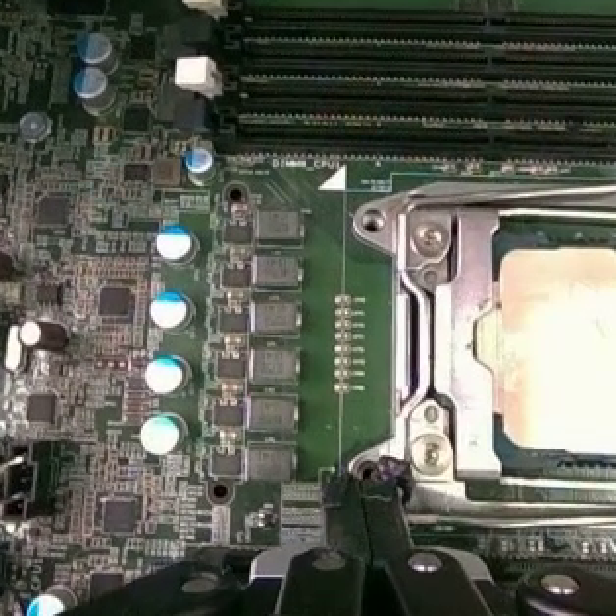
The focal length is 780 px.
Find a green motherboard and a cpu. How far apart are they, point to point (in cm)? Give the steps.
Green motherboard: pixel (108, 220), depth: about 18.4 cm
Cpu: pixel (599, 334), depth: about 16.9 cm
Gap across the image: about 11.3 cm
Depth gap = 18.4 - 16.9 = 1.5 cm
Total distance = sqrt(gap across the image^2 + depth gap^2) = sqrt(11.3^2 + 1.5^2) = 11.4 cm
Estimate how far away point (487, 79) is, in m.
0.19
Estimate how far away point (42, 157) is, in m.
0.19
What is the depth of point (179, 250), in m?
0.17
